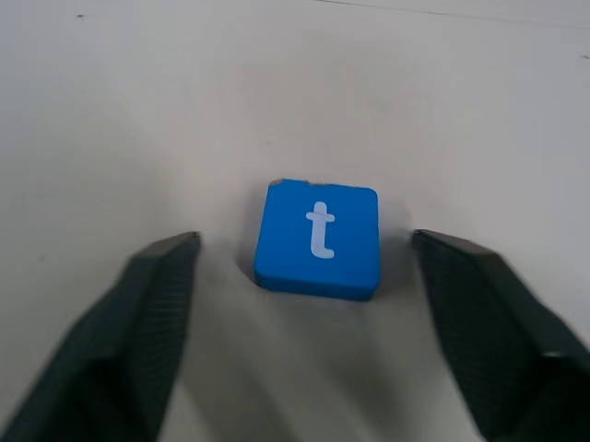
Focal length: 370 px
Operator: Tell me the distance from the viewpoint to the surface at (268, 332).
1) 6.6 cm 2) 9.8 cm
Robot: 2) 9.8 cm
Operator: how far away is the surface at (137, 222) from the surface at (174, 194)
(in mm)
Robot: 14 mm
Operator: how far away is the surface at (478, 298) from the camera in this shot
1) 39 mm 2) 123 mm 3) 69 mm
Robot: 3) 69 mm
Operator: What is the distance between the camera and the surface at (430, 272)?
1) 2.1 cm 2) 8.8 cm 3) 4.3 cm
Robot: 2) 8.8 cm
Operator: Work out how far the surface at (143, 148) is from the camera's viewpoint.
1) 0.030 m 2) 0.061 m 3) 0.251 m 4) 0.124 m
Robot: 4) 0.124 m
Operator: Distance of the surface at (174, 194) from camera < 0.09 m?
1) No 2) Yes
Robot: 1) No
